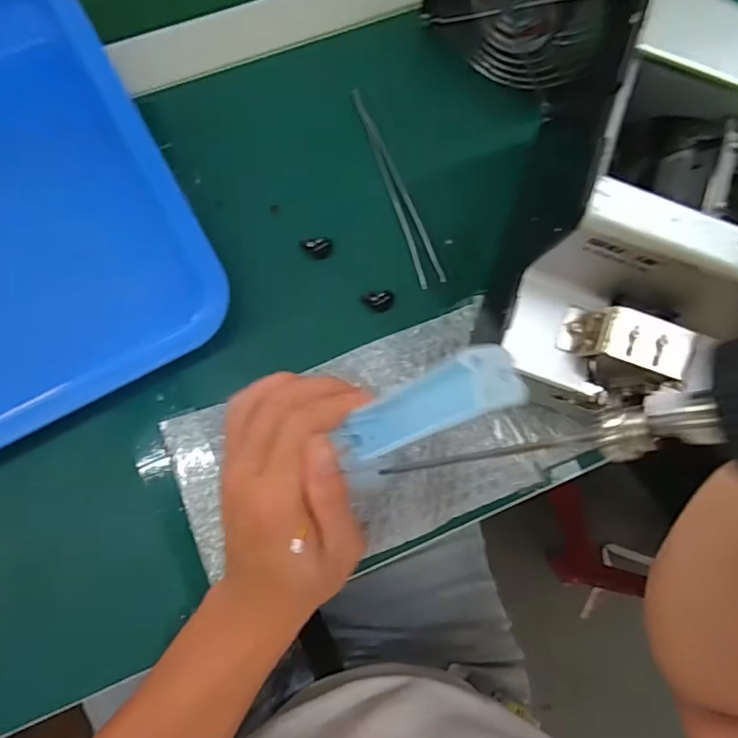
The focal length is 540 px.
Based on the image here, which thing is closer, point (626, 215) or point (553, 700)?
point (626, 215)

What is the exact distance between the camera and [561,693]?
1.047 m

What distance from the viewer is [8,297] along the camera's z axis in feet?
1.502

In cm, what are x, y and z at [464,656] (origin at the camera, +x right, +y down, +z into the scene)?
(8.4, 25.3, 47.2)

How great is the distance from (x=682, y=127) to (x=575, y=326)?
4.82 inches

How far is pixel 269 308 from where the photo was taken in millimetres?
353

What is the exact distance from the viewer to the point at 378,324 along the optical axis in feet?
1.171

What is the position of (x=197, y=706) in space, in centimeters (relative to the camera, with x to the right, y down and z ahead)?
(-8.9, 17.4, 27.7)

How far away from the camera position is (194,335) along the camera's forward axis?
1.050 ft

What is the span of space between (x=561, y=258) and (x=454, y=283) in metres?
0.088

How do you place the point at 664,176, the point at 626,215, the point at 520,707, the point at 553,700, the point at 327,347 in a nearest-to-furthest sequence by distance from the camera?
the point at 626,215
the point at 664,176
the point at 327,347
the point at 520,707
the point at 553,700

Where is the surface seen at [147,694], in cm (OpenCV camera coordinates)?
(-11.9, 17.6, 29.0)

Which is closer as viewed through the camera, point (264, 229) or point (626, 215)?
point (626, 215)

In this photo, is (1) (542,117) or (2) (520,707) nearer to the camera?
(1) (542,117)

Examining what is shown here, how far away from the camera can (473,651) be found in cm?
48.2

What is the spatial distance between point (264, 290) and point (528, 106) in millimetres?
223

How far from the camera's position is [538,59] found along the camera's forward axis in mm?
355

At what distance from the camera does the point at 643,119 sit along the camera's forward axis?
0.934 ft

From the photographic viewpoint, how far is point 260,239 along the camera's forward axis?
357 mm

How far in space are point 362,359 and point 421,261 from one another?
0.258 feet

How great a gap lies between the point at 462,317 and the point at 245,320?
0.144 meters

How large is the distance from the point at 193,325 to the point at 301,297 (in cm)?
7.2

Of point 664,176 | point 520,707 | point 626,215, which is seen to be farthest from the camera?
point 520,707
